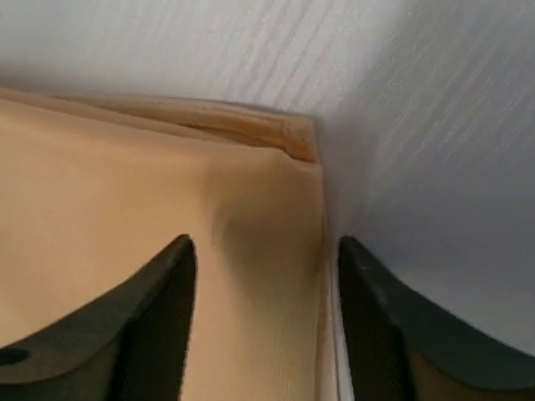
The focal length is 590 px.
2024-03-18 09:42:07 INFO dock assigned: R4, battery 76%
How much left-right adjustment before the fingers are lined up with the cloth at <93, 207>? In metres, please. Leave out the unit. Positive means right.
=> -0.056
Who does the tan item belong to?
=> The photo doesn't show who owns it, so I can't tell.
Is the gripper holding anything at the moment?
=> Its two dark fingers are on either side of the edge of a folded tan fabric, but I can't tell whether they're actually gripping it.
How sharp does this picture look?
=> It's rather soft and slightly blurry, with little fine detail.
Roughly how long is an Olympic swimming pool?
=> An Olympic swimming pool is 50 metres long.
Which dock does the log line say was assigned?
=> The log says the assigned dock was R4.
